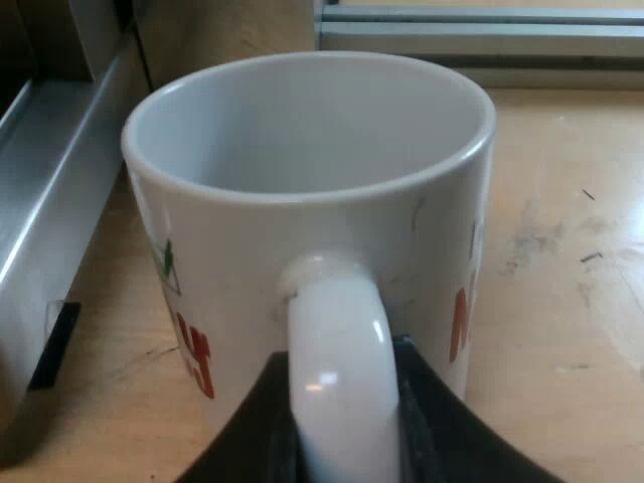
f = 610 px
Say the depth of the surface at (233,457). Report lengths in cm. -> 7.3 cm
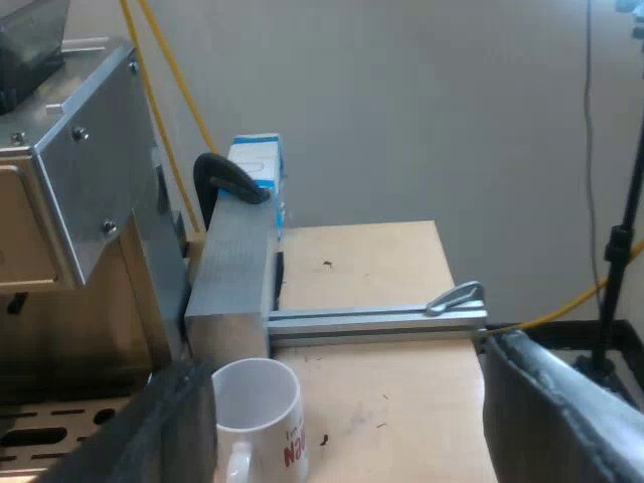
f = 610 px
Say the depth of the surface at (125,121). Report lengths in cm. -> 50.0 cm
